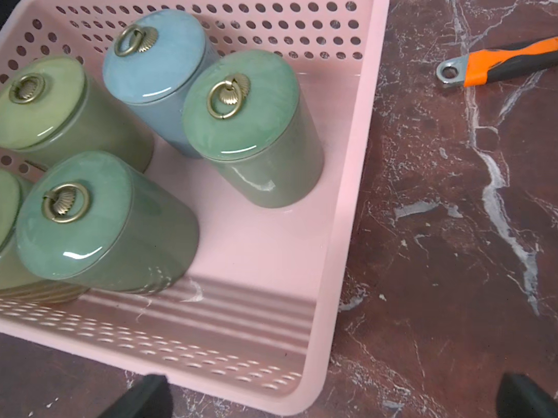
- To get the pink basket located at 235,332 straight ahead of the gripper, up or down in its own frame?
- Down
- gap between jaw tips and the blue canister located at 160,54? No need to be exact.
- Around 24 cm
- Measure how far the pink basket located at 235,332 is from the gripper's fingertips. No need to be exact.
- Around 18 cm
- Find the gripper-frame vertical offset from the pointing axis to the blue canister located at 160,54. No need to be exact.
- Up 6 cm
